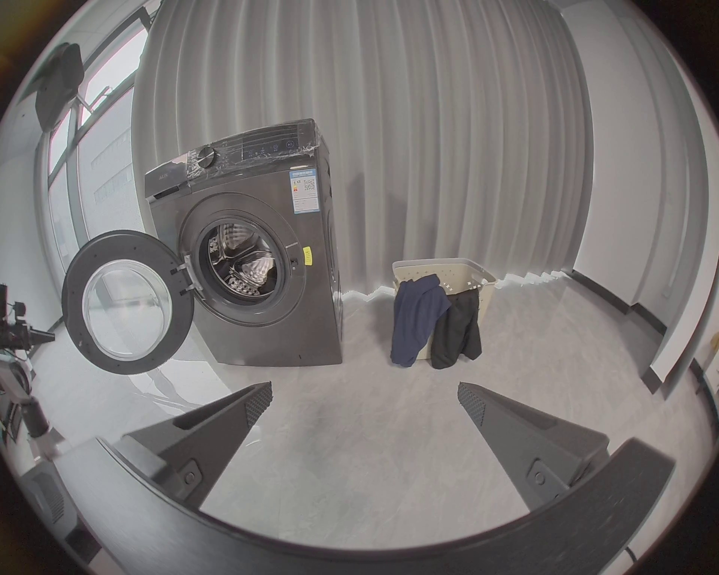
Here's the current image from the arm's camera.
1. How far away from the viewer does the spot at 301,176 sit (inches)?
Roughly 17.3 in.
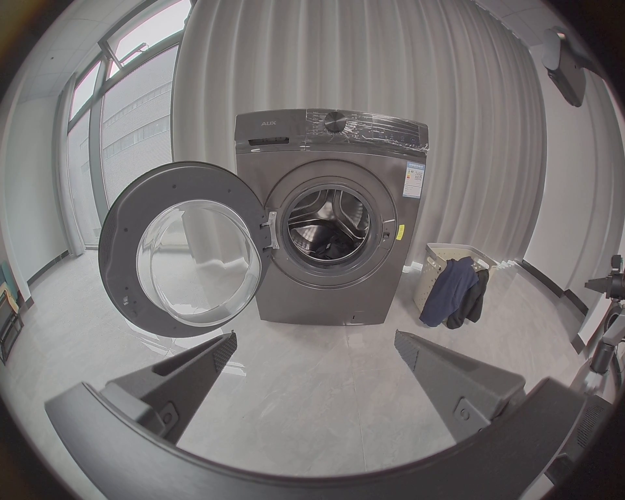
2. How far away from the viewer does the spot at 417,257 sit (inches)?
Roughly 47.3 in.
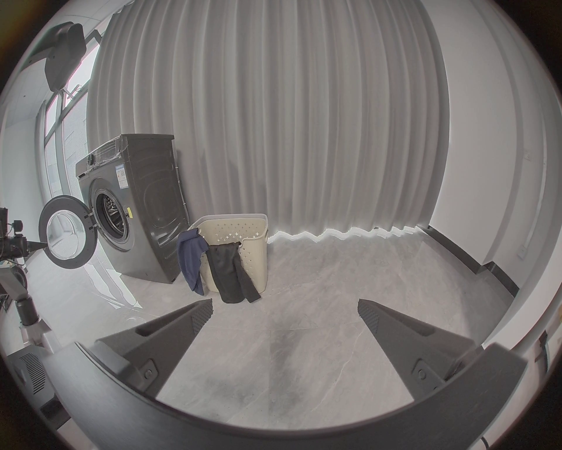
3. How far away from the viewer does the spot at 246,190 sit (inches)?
Roughly 42.3 in.
